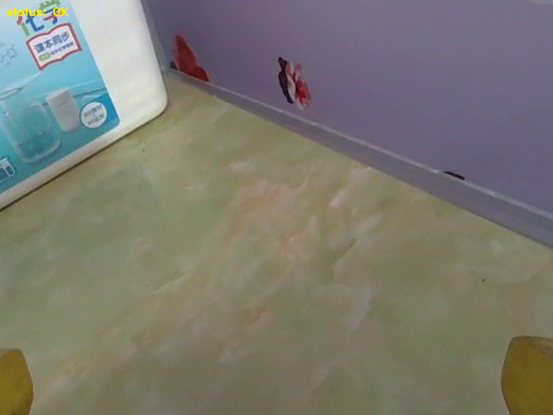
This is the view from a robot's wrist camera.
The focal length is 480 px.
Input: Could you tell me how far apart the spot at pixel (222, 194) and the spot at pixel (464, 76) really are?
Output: about 15.3 cm
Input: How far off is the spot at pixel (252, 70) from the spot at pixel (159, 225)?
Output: about 21.9 cm
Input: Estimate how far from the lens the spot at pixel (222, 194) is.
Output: about 27.3 cm
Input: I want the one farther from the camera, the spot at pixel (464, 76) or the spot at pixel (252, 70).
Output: the spot at pixel (252, 70)
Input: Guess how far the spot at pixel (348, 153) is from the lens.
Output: about 27.9 cm
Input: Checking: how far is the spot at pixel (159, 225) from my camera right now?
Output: about 26.4 cm
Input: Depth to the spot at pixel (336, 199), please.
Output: about 25.1 cm
